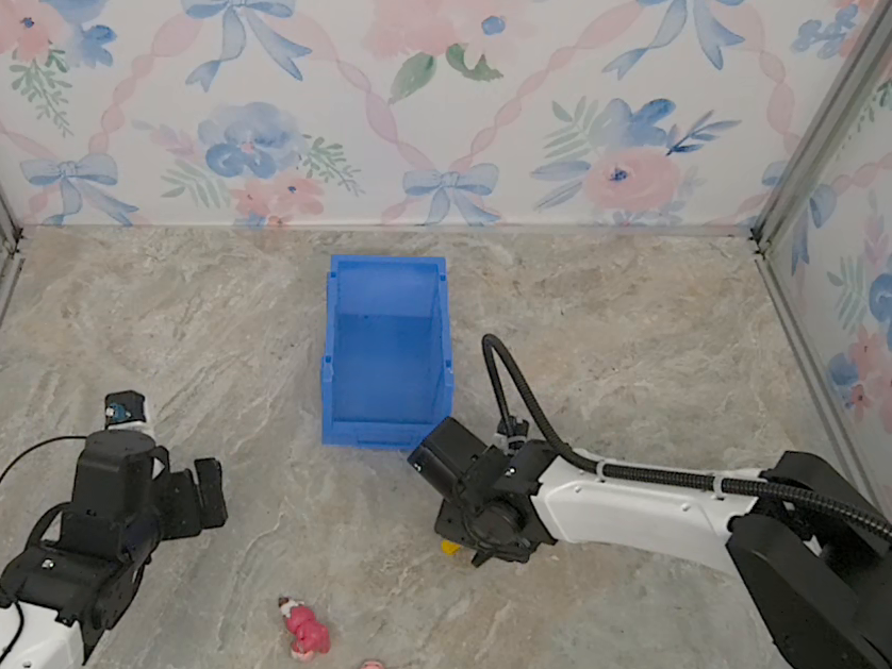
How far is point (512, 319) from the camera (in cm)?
112.1
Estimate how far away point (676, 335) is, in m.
1.103
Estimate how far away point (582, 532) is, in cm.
62.8
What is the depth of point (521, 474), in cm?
68.0
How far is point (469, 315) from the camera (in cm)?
113.1
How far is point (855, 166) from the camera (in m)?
1.063
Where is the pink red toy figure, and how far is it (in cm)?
(309, 637), 81.9 cm
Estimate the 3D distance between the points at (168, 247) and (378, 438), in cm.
46.7
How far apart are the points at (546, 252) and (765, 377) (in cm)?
34.3
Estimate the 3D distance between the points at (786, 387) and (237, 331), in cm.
73.8
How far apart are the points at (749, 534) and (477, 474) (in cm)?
27.5
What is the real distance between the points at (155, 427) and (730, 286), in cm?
83.6
